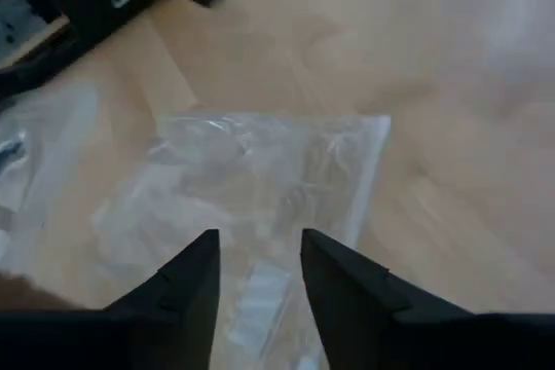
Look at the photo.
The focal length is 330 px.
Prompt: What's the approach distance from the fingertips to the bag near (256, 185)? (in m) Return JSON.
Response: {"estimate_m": 0.112}

